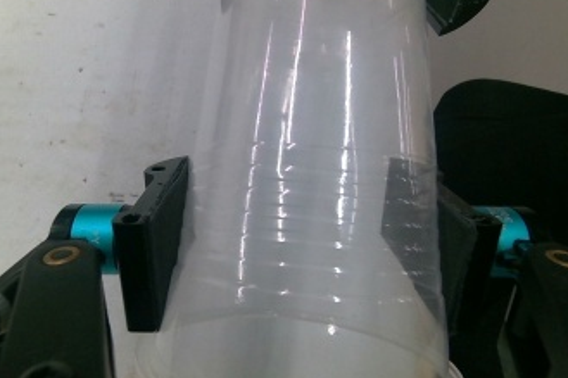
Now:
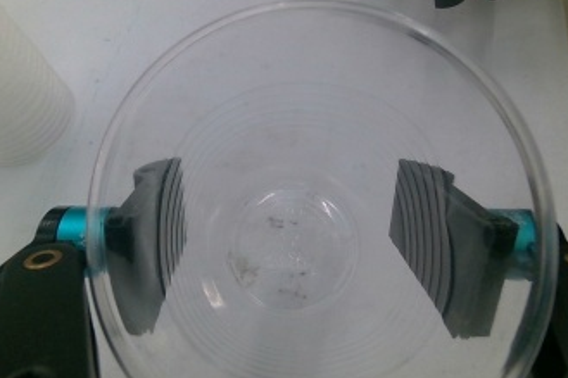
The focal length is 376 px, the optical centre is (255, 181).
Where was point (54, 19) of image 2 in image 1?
out of view
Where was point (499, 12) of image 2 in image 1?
out of view
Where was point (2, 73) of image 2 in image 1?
out of view
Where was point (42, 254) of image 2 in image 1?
on the gripper
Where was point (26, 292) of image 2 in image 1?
on the gripper
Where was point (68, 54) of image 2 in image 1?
out of view
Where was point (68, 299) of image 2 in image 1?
on the gripper
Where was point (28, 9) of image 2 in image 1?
out of view
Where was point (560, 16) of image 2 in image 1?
out of view
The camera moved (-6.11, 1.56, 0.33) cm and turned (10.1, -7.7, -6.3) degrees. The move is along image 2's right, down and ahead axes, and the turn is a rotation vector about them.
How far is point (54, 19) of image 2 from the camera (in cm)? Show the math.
Match in image 1: out of view, so can't triangulate
Depth ≈ 28.8 cm
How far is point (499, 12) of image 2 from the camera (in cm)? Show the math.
Match in image 1: out of view, so can't triangulate
Depth ≈ 25.8 cm
